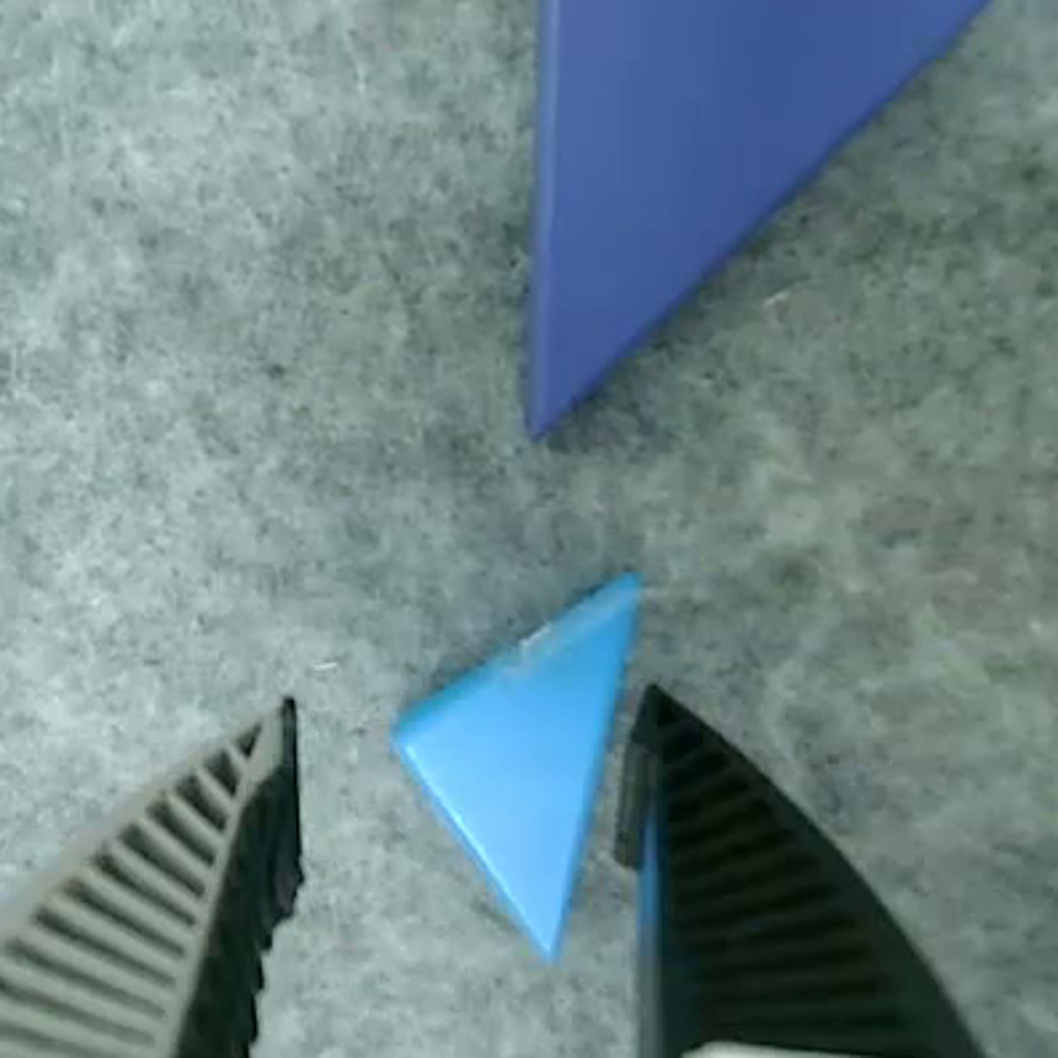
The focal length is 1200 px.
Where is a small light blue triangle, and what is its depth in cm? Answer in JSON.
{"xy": [524, 746], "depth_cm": 14.1}
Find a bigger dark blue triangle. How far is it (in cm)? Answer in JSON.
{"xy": [685, 132], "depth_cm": 12.6}
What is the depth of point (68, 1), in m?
0.134
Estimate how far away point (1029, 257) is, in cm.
13.8
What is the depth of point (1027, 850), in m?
0.152
